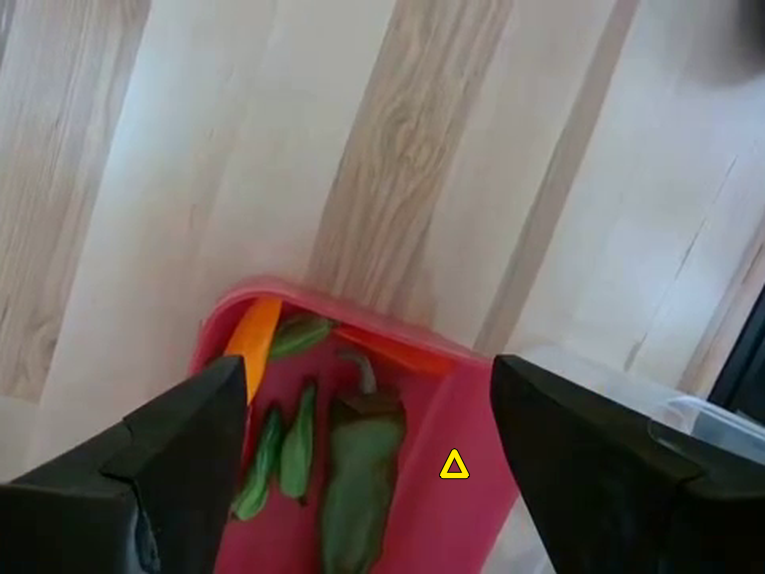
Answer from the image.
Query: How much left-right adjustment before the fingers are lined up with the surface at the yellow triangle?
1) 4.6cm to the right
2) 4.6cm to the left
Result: 1
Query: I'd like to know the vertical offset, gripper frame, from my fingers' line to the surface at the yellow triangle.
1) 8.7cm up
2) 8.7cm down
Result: 2
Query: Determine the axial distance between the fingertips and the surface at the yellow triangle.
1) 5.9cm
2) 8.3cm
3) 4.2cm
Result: 2
